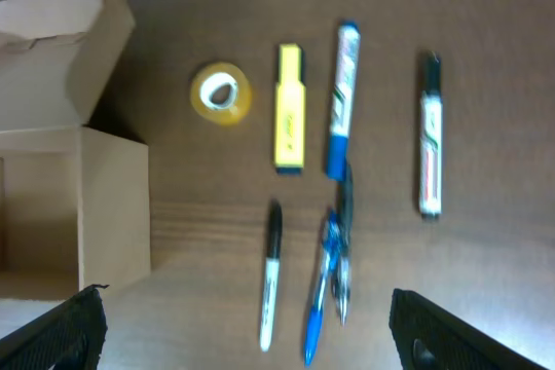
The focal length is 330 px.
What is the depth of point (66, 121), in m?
0.26
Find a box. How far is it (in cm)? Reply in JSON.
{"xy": [38, 180], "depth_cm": 37.9}
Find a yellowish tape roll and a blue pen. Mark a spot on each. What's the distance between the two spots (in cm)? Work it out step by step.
Yellowish tape roll: pixel (220, 75), depth: about 31.6 cm
Blue pen: pixel (332, 229), depth: about 30.0 cm
Gap in the image plane: about 17.7 cm
Depth gap = 31.6 - 30.0 = 1.6 cm
Total distance = sqrt(gap in the image plane^2 + depth gap^2) = sqrt(17.7^2 + 1.6^2) = 17.8 cm
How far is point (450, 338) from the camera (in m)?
0.07
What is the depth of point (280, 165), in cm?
30.6
